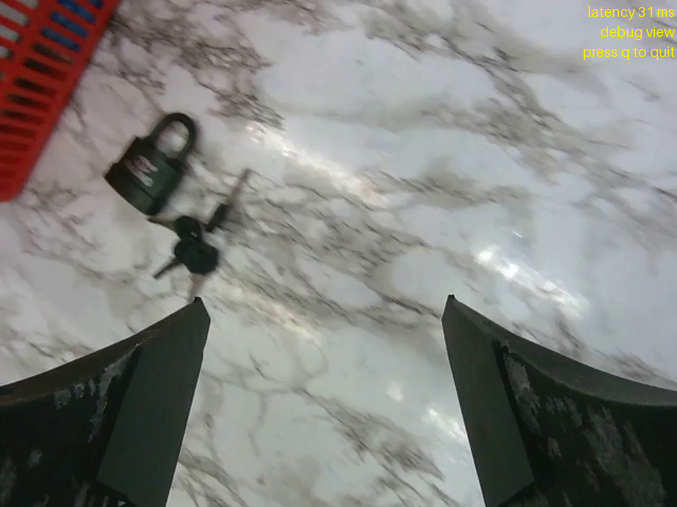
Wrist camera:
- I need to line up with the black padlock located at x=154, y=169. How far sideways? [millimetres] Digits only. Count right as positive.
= -150
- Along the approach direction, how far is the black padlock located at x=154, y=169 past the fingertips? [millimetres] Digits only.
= 200
